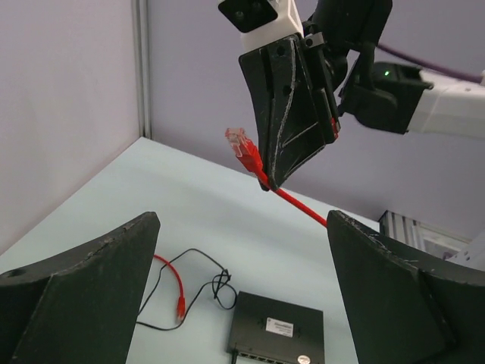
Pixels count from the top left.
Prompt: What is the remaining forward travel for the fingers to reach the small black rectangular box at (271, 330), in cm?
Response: approximately 4.4 centimeters

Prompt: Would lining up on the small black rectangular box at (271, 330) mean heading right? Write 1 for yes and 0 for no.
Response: 1

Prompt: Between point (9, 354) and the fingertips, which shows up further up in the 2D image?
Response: the fingertips

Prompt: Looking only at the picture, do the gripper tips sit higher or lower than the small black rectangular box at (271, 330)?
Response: higher

